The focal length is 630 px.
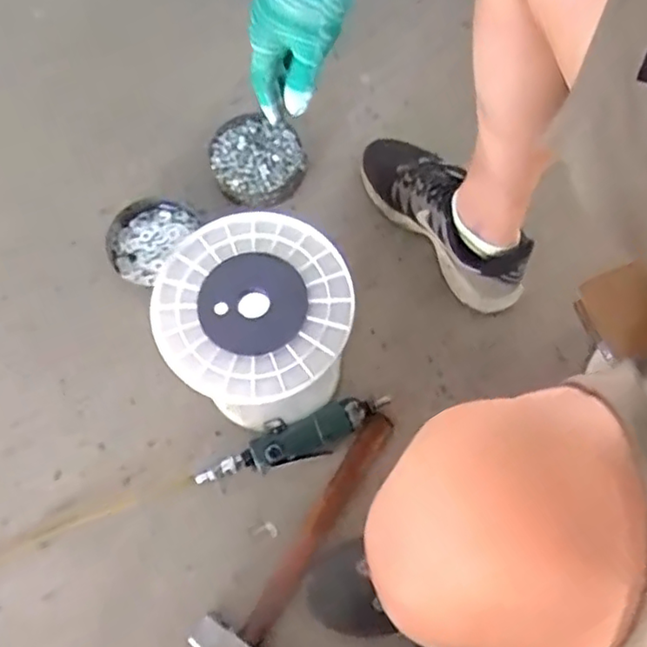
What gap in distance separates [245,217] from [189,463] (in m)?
0.316

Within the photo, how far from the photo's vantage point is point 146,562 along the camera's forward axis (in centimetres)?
73.0

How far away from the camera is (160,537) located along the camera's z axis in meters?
0.737

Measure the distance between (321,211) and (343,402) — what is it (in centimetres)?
27.0

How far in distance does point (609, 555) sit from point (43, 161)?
0.888 m

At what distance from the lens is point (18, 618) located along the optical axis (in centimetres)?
70.3

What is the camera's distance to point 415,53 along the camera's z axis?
932mm

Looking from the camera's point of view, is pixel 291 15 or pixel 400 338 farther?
pixel 400 338

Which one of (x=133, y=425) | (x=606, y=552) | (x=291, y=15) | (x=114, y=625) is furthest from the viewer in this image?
(x=133, y=425)

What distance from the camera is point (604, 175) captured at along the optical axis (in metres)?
0.512

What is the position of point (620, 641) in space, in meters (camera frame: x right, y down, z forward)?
(0.124, 0.133, 0.263)

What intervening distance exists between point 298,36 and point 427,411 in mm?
470

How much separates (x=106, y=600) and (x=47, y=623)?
2.65 inches

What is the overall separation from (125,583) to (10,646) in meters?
0.137

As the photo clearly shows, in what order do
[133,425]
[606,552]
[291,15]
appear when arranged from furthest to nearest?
[133,425], [291,15], [606,552]

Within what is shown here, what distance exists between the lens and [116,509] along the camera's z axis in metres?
0.744

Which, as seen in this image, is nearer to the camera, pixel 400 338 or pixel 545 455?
pixel 545 455

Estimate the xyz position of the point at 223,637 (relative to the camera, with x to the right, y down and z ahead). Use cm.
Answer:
(-10.8, 33.9, 67.6)

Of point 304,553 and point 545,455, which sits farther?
point 304,553

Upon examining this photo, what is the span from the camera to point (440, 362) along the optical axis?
0.798m

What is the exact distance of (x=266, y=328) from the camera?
0.593 metres

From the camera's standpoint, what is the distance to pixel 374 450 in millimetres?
745

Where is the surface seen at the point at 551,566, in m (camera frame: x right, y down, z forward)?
(0.090, 0.096, 0.248)
